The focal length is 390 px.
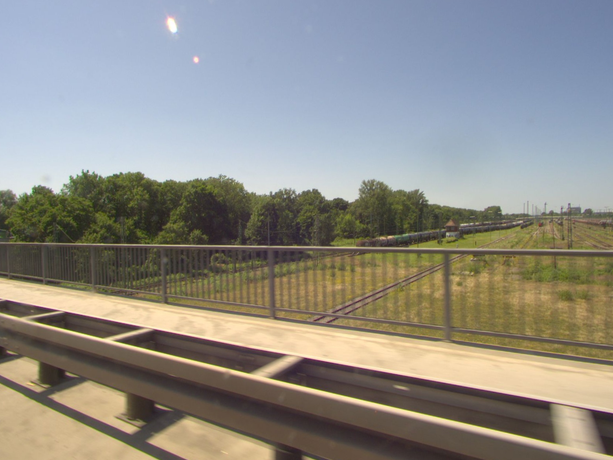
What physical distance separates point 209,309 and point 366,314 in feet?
58.2

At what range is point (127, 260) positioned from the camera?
23.8 ft

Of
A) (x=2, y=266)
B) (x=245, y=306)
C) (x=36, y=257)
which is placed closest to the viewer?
(x=36, y=257)

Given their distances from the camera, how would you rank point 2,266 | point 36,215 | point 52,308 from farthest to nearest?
point 36,215 → point 2,266 → point 52,308

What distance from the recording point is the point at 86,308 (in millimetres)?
6458

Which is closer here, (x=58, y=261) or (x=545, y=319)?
(x=58, y=261)

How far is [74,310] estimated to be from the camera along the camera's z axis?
248 inches

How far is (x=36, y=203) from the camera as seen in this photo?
76.4 metres

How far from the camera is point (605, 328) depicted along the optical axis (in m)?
34.9

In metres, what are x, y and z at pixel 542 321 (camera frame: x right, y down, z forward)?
(22.08, 8.31, 37.52)

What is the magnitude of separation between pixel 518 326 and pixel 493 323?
2.01m

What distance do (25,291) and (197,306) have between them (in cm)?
3888

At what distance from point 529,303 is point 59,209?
83570mm

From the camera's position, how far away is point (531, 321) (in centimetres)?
3772

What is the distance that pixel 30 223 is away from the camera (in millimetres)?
68905

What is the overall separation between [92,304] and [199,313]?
1423 inches

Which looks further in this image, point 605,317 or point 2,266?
point 605,317

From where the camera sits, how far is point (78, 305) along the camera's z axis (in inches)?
263

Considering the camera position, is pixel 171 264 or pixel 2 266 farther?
pixel 2 266

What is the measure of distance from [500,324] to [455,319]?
3936 mm

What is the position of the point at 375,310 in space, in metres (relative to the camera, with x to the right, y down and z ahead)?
(7.62, 8.55, 43.15)

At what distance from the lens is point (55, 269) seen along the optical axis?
8.88 metres

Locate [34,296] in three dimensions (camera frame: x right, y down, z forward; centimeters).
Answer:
(-561, 132, 763)
